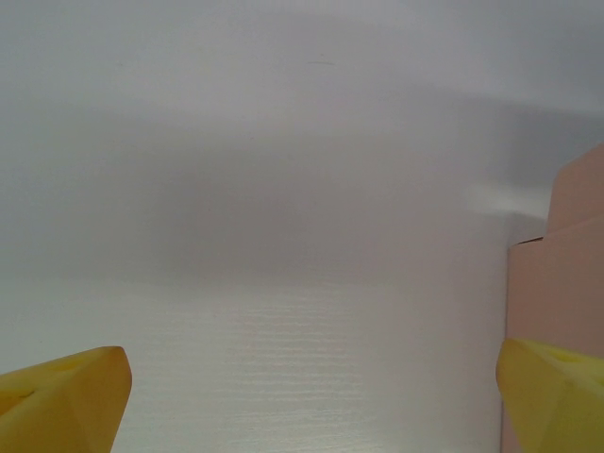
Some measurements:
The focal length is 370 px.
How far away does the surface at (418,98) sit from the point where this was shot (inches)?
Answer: The camera is 10.5 inches from the surface at (418,98).
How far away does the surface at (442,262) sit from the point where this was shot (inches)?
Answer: The camera is 9.4 inches from the surface at (442,262).
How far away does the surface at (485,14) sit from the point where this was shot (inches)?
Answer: The camera is 11.8 inches from the surface at (485,14).
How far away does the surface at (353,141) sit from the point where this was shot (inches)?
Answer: The camera is 9.7 inches from the surface at (353,141).
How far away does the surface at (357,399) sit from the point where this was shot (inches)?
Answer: The camera is 8.2 inches from the surface at (357,399).
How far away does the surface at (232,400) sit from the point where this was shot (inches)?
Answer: The camera is 7.7 inches from the surface at (232,400).
